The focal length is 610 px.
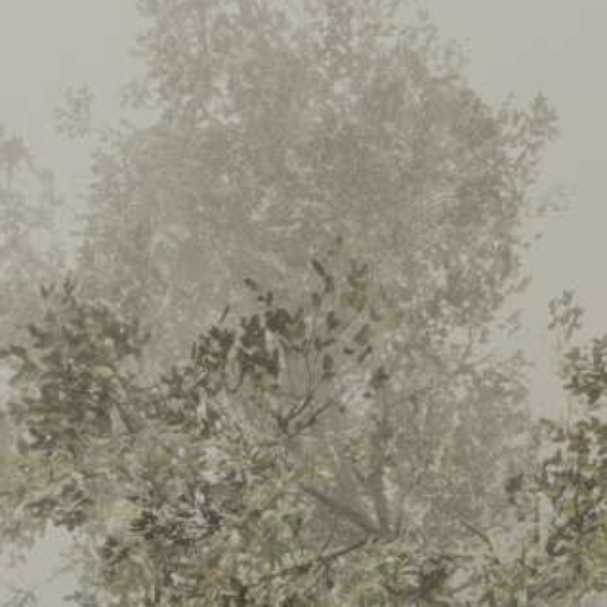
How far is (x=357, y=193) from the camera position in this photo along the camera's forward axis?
9.24 metres

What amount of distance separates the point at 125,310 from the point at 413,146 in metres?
4.42

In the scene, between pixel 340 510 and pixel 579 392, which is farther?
pixel 340 510

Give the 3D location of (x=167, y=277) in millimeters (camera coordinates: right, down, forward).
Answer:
(-2747, -458, 12233)

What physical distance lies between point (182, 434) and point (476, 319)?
15.2 ft

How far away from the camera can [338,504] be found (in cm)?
780

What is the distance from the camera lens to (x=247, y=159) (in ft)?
28.9

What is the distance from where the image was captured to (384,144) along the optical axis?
9.04m

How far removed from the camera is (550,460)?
24.7ft

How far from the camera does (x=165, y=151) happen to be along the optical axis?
9466 millimetres

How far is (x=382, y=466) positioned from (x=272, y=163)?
422 cm

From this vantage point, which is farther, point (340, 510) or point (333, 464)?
point (333, 464)

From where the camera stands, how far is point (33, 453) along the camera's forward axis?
418cm

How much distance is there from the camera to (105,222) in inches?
405

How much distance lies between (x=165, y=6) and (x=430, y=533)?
9.90m

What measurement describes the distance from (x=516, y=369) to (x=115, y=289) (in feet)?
17.9

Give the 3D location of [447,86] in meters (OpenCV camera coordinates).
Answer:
(1.72, -2.57, 8.41)

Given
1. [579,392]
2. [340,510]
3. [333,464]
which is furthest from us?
[333,464]

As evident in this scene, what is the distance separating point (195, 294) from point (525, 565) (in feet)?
20.0

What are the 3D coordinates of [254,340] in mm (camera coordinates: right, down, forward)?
(-400, 316, 4877)

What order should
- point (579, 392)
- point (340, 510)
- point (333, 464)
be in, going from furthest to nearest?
point (333, 464) → point (340, 510) → point (579, 392)

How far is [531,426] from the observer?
37.7ft
